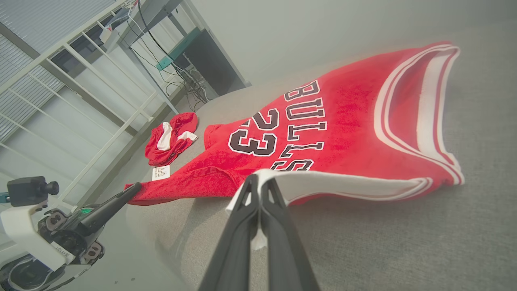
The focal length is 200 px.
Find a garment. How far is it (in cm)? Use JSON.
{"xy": [173, 138], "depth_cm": 55.7}
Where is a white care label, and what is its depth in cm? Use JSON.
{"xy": [67, 254], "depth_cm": 21.9}
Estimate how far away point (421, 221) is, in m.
0.17
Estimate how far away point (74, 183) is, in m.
1.50
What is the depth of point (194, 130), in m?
0.56
